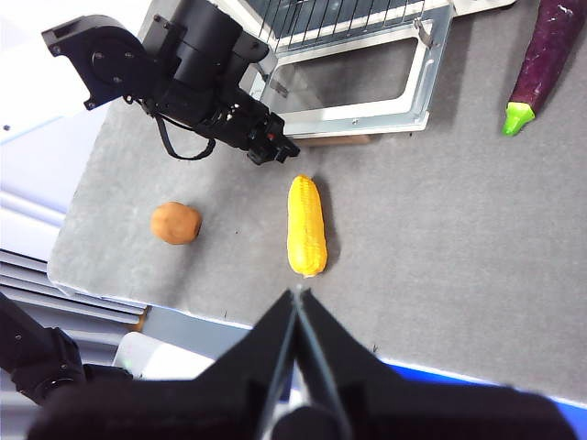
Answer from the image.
- how should u move the fingers to reach the purple eggplant (side, height, depth)
Use metres. A rough figure will do. Answer in JSON. Positive means right and down and forward.
- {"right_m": 0.25, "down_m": -0.11, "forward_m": 0.32}
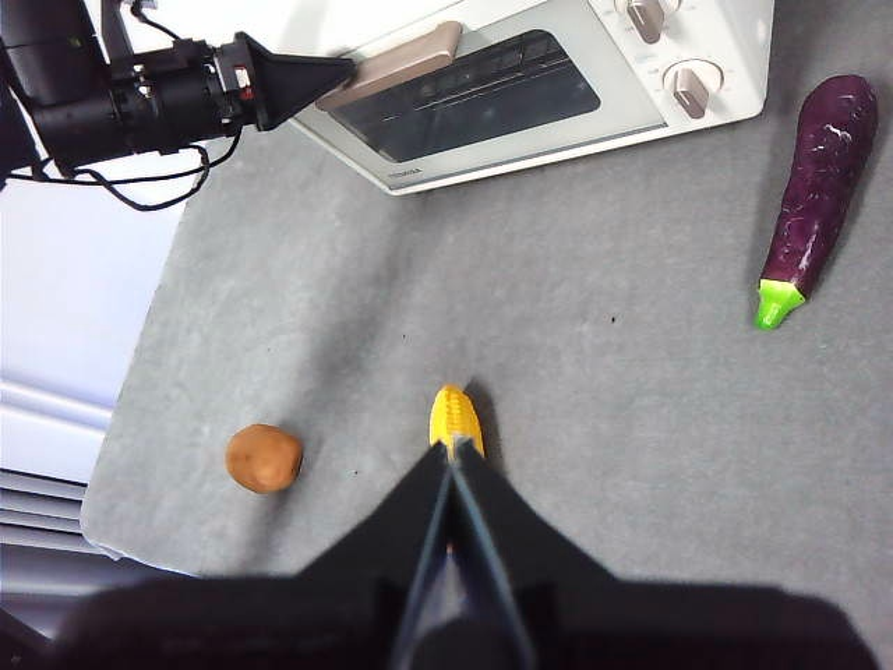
- how should u move the fingers to reach the purple eggplant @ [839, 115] (side, height, depth)
Use metres. A rough figure will do. Answer in JSON. Positive means right and down and forward.
- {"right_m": 0.23, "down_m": -0.06, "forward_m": 0.29}
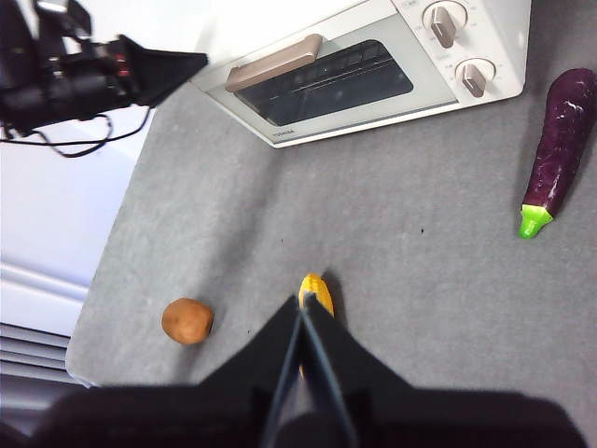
- how should u move the fingers to reach the purple eggplant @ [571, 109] (side, height, depth)
Use metres. A rough figure will do. Answer in JSON. Count right and down and forward as positive.
- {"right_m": 0.24, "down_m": -0.03, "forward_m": 0.28}
